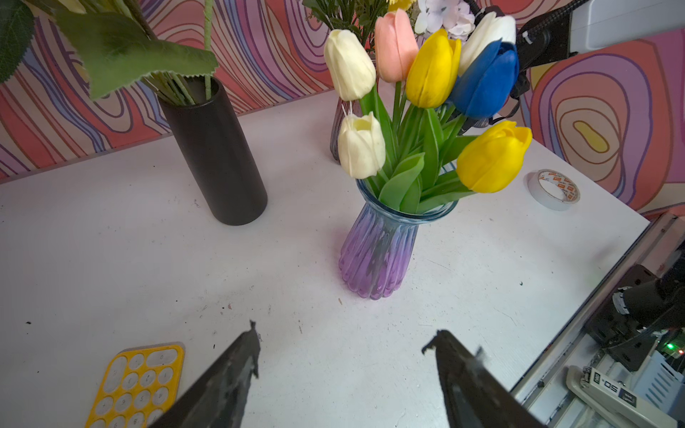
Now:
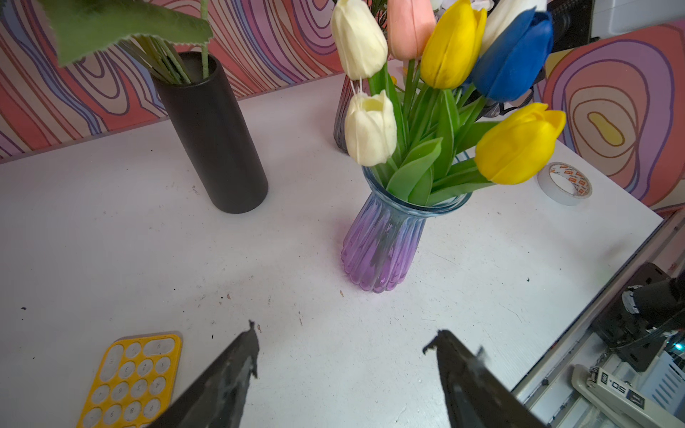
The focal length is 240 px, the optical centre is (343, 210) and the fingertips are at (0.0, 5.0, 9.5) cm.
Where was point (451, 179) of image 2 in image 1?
[437, 189]
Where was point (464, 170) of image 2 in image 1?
[449, 180]
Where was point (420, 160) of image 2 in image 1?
[406, 172]
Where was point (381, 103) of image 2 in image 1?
[370, 123]
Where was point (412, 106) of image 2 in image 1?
[401, 122]
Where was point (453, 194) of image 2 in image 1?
[440, 202]
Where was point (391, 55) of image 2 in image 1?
[380, 78]
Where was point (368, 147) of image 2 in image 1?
[359, 162]
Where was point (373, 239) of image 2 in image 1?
[368, 247]
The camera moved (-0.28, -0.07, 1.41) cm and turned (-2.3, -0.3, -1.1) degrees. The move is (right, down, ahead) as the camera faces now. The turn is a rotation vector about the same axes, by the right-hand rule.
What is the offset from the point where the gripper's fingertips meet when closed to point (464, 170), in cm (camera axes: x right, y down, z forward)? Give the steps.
Same point in image 1: (449, 180)
Lens distortion: small
With the camera's turn undone = (449, 180) rotated by (2.3, 0.3, 1.1) degrees = (452, 172)
Parallax in x = 452 − 464 = -12 px
Pixels from centre = 452 − 343 = 109 px
Depth = (focal length × move right − pixels from centre × move ahead) / parallax = (240 × (-0.28) − 109 × 1.41) / (-12) = (-67.2 − 153.69) / (-12) = -220.89 / (-12) = 18.4 cm
Right of the camera ≈ 9.2 cm
Down from the camera ≈ -2.8 cm
Offset = (right, down, depth) − fingertips = (9.2, -2.8, 18.4) − (0.0, 5.0, 9.5) = (9.2, -7.8, 8.9) cm
Is that point where the fingertips would close? no
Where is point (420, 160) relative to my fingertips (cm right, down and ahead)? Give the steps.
Same point in image 1: (406, 172)
Lens distortion: small
With the camera's turn undone = (406, 172) rotated by (2.3, 0.3, 1.1) degrees = (409, 163)
Parallax in x = 409 − 420 = -11 px
Pixels from centre = 409 − 343 = 66 px
Depth = (focal length × move right − pixels from centre × move ahead) / parallax = (240 × (-0.28) − 66 × 1.41) / (-11) = (-67.2 − 93.06) / (-11) = -160.26 / (-11) = 14.6 cm
Right of the camera ≈ 4.6 cm
Down from the camera ≈ -2.8 cm
Offset = (right, down, depth) − fingertips = (4.6, -2.8, 14.6) − (0.0, 5.0, 9.5) = (4.6, -7.8, 5.1) cm
Is that point where the fingertips would close? no
